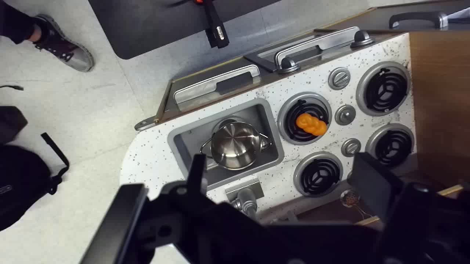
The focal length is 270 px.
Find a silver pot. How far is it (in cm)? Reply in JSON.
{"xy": [237, 141], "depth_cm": 68.2}
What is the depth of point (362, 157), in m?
0.15
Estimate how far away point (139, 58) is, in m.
1.10
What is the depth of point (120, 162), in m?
1.24
